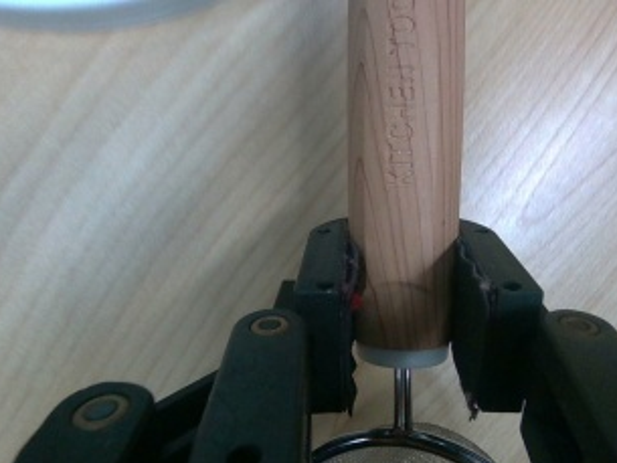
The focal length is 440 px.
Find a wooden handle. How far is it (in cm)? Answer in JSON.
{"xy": [407, 33], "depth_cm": 8.4}
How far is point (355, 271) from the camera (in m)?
0.09
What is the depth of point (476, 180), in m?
0.13
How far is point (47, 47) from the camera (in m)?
0.12
